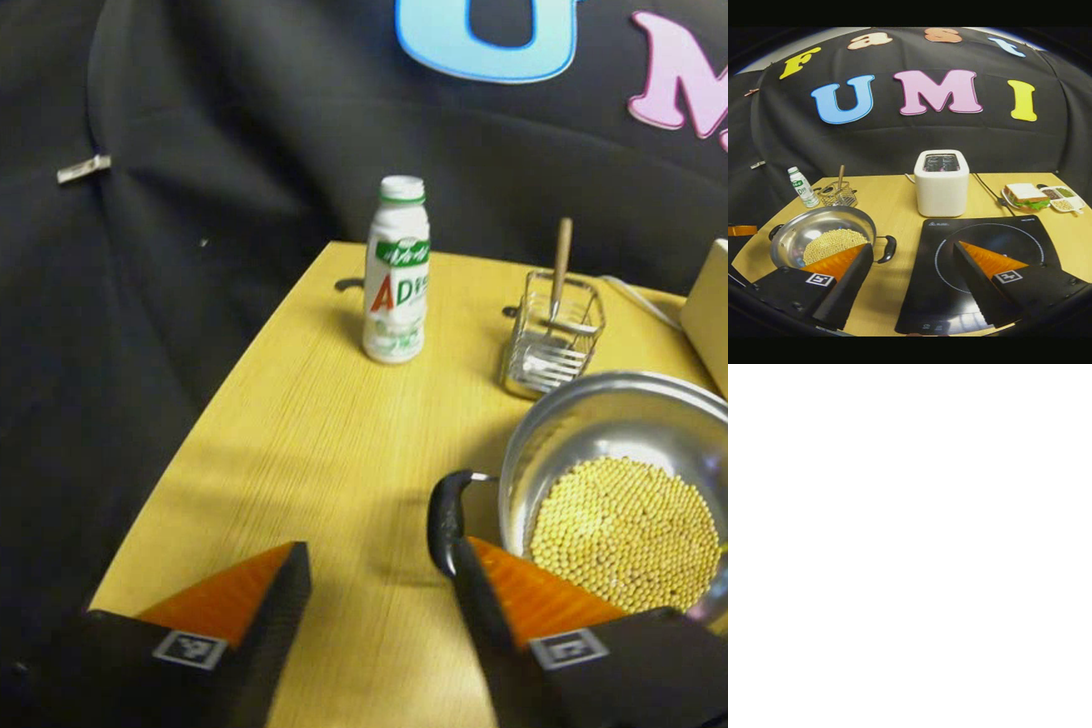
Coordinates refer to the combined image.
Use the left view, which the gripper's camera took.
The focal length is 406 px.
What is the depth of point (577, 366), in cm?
34.9
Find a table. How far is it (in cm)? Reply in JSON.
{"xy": [320, 431], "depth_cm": 33.4}
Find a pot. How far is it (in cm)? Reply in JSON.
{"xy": [657, 495], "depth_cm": 28.0}
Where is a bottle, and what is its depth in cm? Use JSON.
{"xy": [396, 270], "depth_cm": 33.2}
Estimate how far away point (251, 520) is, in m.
0.26
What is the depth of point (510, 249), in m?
0.70
